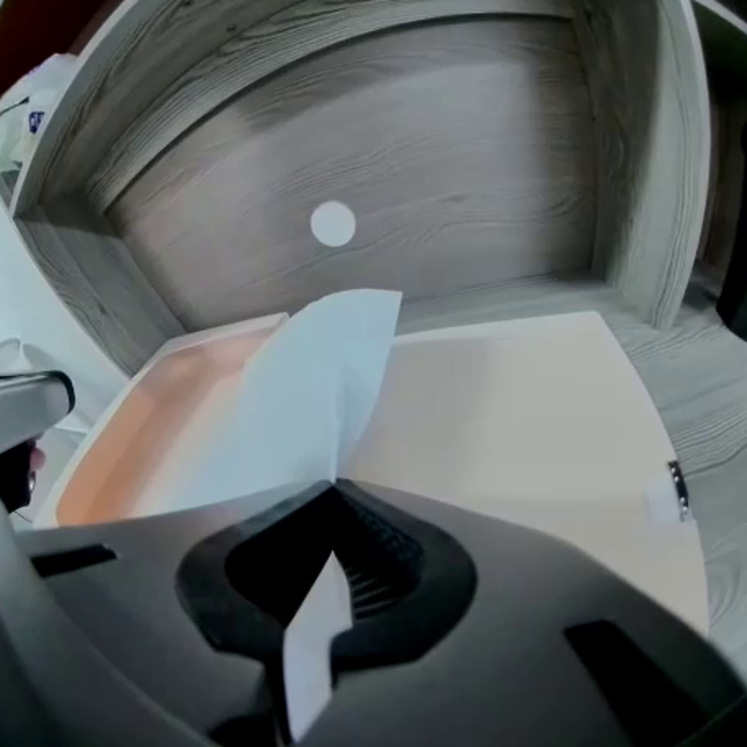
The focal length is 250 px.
Query: The round white sticker: how wide? In centimeters, please. A rough figure will do. Spell it out.
Result: Five centimetres.
